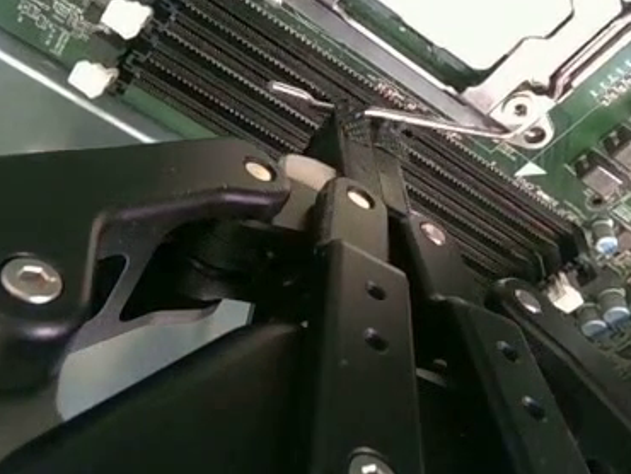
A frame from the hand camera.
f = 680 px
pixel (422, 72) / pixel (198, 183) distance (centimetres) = 9
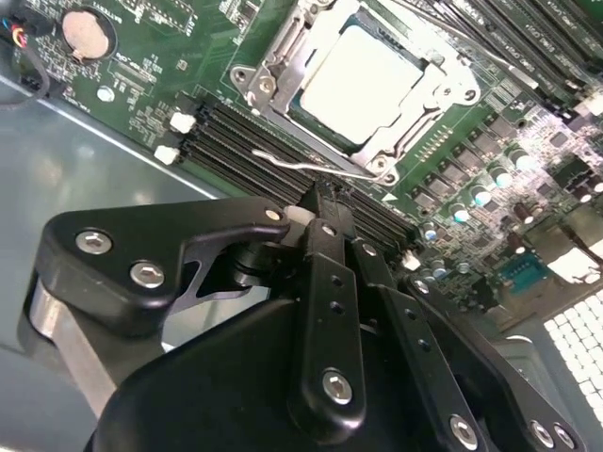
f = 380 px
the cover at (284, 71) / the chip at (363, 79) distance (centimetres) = 4
